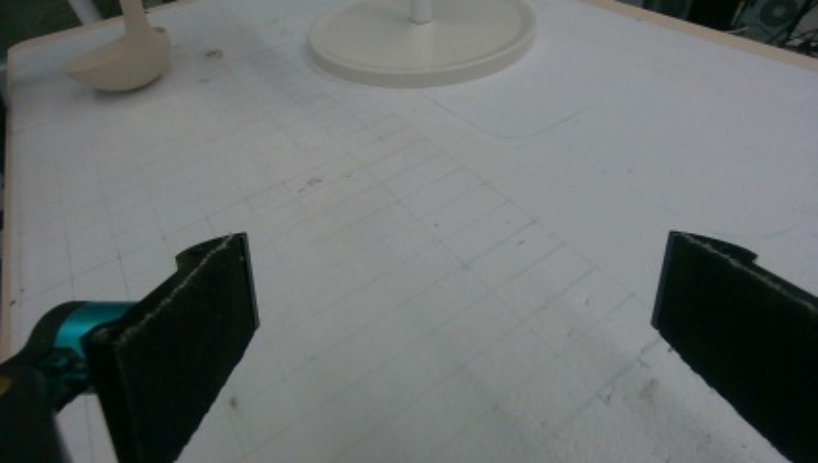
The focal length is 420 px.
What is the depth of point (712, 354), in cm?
7.8
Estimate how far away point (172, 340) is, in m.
0.06
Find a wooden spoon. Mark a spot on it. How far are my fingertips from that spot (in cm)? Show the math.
Where the fingertips would meet: pixel (441, 255), depth ≈ 11.2 cm
Wooden spoon: pixel (120, 60), depth ≈ 34.7 cm
Ahead = object depth - fingertip depth = 34.7 - 11.2 = 23.5 cm
Right of the fingertips ≈ -24.9 cm
Down from the fingertips ≈ -14.8 cm
Total distance = √(ahead² + right² + down²) = √(23.5² + (-24.9)² + (-14.8)²) = 37.3 cm
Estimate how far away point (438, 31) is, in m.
0.37
